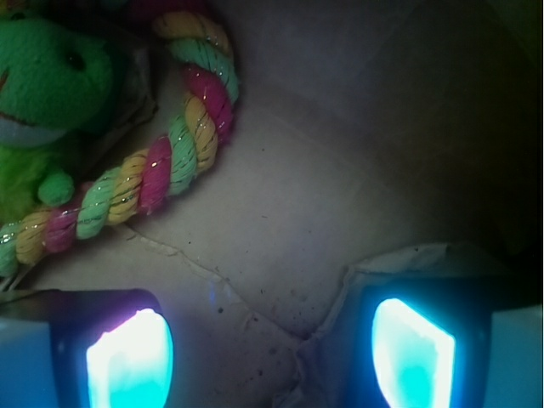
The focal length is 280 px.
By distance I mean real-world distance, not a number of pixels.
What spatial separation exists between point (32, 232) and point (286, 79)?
9.9 cm

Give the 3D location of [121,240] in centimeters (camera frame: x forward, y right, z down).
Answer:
(10.3, -5.1, 1.3)

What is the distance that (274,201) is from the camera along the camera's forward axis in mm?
107

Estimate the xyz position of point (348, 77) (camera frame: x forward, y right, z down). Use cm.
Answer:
(9.1, 3.0, -4.3)

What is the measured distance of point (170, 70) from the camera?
10.1 centimetres

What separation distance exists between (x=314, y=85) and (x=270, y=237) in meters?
0.06

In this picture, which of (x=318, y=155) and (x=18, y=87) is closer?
(x=18, y=87)

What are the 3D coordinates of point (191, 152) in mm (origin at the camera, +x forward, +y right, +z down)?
(91, -22, -18)

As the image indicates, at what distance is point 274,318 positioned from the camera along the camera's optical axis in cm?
10.6

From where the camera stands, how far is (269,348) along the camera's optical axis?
0.344 ft

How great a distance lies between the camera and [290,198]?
10.7 cm

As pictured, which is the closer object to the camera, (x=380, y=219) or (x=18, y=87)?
(x=18, y=87)

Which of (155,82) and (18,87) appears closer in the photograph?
(18,87)

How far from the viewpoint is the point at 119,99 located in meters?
0.10

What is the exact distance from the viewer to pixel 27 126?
0.06 meters

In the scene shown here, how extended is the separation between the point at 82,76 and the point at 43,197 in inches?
1.48

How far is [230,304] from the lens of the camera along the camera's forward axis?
105 millimetres

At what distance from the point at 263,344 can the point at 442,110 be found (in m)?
0.10

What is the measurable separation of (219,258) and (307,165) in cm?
4.8

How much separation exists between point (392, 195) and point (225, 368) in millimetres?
91

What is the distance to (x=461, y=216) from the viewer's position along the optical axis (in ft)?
0.34
